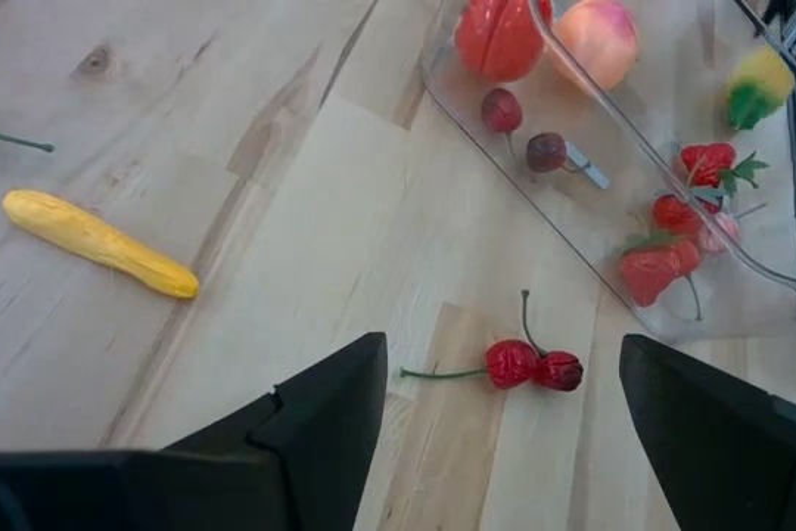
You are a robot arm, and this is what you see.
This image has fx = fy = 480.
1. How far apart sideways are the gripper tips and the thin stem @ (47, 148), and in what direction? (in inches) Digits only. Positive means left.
6.5
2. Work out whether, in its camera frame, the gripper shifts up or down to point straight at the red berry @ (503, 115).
up
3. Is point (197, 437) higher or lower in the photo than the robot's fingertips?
lower
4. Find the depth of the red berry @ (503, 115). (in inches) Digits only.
10.3
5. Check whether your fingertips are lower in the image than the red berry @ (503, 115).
yes
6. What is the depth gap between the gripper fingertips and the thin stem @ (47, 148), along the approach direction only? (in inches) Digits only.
3.3
